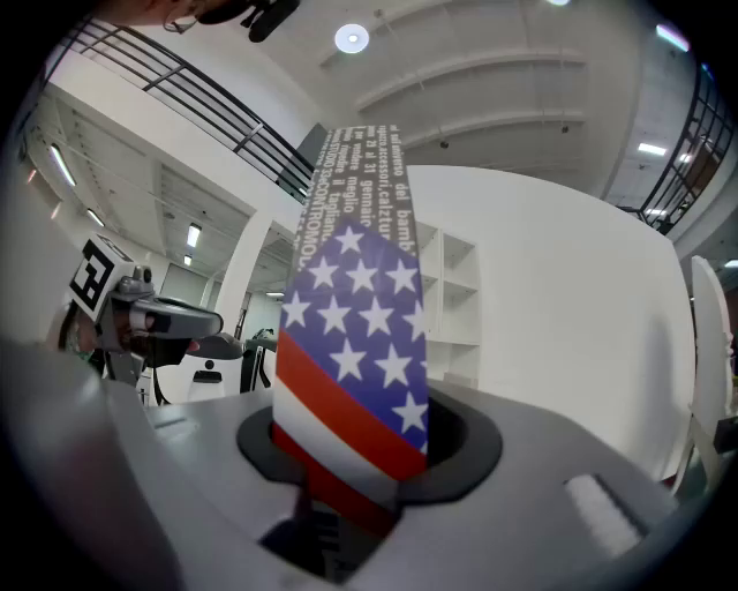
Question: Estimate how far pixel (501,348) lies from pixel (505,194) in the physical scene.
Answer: 130.4 cm

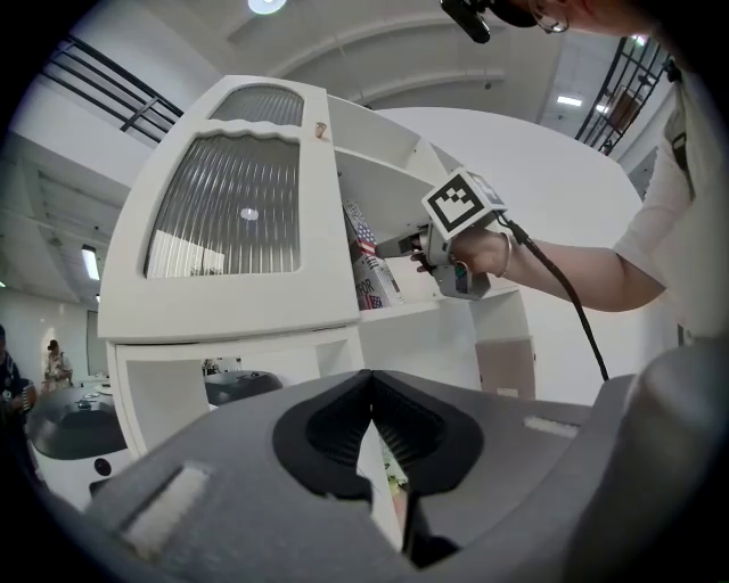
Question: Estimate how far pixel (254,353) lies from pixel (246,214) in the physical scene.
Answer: 15.7 cm

